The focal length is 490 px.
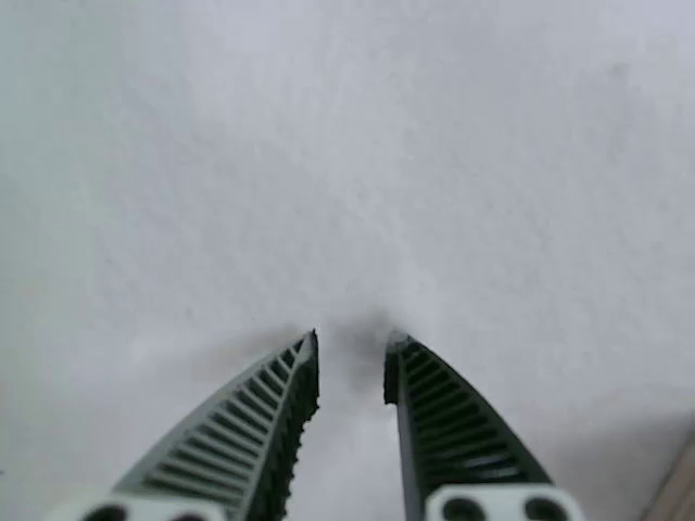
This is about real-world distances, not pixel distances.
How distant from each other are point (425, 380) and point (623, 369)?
6.7 cm

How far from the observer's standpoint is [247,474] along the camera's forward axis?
8.5cm

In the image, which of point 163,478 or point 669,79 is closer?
point 163,478

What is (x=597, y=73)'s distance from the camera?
0.12 meters

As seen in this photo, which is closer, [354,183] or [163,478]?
[163,478]

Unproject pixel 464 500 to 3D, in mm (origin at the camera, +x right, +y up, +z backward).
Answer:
(19, -37, -75)

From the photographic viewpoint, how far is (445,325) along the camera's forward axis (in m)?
0.14

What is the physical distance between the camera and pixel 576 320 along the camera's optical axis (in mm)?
134

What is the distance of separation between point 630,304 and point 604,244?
0.062ft

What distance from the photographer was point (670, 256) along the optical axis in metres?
0.13

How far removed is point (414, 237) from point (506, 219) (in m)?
0.02

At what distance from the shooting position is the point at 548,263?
130mm

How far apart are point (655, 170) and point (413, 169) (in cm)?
5.9

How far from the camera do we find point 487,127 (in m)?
0.12

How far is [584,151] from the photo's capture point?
0.399 feet

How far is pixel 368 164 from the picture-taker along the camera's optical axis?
12.5 centimetres

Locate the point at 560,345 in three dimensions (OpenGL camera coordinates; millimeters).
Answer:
(62, -25, -136)

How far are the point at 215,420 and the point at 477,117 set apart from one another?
91 millimetres

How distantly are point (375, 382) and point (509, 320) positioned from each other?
41 mm

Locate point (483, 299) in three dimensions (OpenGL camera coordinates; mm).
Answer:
(40, -12, -133)

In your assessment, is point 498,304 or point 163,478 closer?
point 163,478
